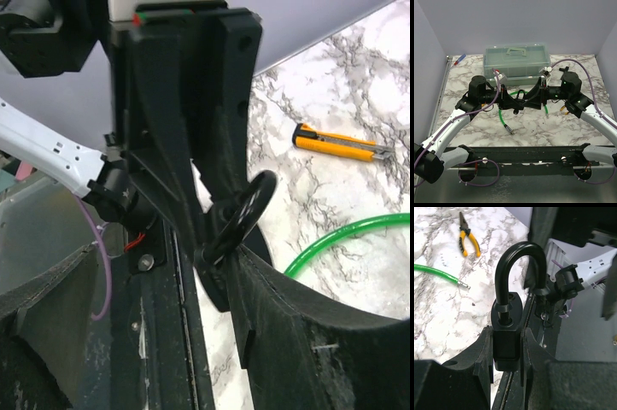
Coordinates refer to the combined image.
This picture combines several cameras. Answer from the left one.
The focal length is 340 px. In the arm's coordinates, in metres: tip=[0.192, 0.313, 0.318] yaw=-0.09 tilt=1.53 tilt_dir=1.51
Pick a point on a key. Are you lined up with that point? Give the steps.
Key: pixel (232, 232)
Where the gripper would land if lowered straight down: (212, 294)
Offset right in the picture: about 0.027 m
Offset up in the picture: about 0.011 m
Picture right, in the arm's axes = (cos(yaw), sin(yaw)) = (cos(-0.09), sin(-0.09)) = (0.996, -0.090)
Picture up, in the arm's axes = (-sin(yaw), cos(yaw)) = (0.090, 0.996)
Move = offset right * picture right + offset up * picture up = 0.027 * (0.996, -0.090) + 0.011 * (0.090, 0.996) = (0.028, 0.009) m
Target = tip + move = (0.192, 0.313) + (0.028, 0.009) = (0.220, 0.322) m
Distance to move = sqrt(0.028^2 + 0.009^2) = 0.029 m
Lined up (within 0.02 m)? 0.029 >= 0.02, so no
